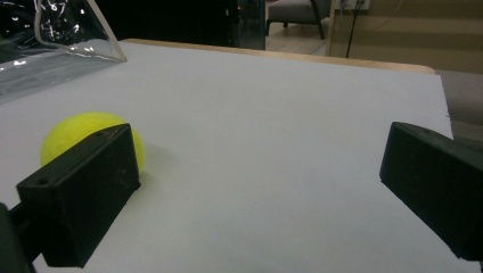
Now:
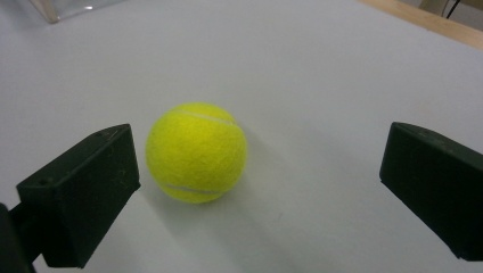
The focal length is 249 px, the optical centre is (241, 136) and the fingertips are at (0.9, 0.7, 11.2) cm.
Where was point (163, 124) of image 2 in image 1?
[55, 128]
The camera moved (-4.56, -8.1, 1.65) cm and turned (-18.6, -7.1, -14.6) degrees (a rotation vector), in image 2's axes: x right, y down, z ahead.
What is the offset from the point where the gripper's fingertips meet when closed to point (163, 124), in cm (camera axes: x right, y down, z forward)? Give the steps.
Same point in image 1: (55, 128)
Lens distortion: small
Without the rotation = (55, 128) rotated by (18.6, 7.1, 14.6) degrees = (103, 3)
Shift in y = 3 − 124 = -121 px
Pixels from centre = 3 − 136 = -133 px
Depth = (focal length × move down − pixels from centre × move ahead) / shift = (249 × (-8.1) − (-133) × 1.65) / (-121) = (-2016.9 − (-219.45)) / (-121) = -1797.45 / (-121) = 14.9 cm
Right of the camera = (x − centre x) × depth / focal length = (163 − 241) × 14.9 / 249 = -4.7 cm
Down from the camera = (y − centre y) × depth / focal length = (124 − 136) × 14.9 / 249 = -0.7 cm
From the fingertips = (right, down, depth) − fingertips = (-4.7, -0.7, 14.9) − (0.9, 0.7, 11.2) = (-5.6, -1.4, 3.7) cm
If I closed now, would that point be between the fingertips? no
